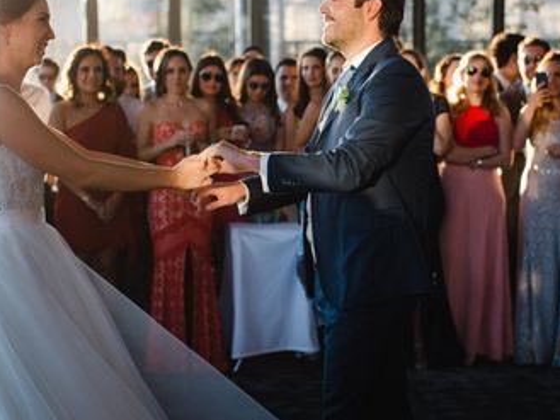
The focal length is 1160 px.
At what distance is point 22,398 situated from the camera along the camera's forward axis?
3.02 m

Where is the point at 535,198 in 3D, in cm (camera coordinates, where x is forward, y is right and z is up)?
(694, 154, 7)

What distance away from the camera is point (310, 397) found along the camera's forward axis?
6122 mm

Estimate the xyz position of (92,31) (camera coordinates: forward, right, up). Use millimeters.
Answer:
(11214, -1796, 1717)

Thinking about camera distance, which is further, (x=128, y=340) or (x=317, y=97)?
(x=317, y=97)

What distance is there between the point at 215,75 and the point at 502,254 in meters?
2.04

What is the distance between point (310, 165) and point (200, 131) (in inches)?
147

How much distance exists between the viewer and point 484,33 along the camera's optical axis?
37.1ft

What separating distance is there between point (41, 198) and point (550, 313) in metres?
4.27

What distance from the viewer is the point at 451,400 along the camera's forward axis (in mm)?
5968

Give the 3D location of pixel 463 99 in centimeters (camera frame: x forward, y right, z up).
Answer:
(702, 112, 67)

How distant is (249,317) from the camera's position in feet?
22.5

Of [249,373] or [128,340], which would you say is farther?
[249,373]

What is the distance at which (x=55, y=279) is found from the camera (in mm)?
3238

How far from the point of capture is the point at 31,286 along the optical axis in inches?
124

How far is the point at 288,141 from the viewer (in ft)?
24.0

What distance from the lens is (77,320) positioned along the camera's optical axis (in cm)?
323

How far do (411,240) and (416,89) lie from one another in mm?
430

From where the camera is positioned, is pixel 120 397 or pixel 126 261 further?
pixel 126 261

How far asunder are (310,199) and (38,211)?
2.59 feet

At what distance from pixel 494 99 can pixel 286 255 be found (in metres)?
1.58
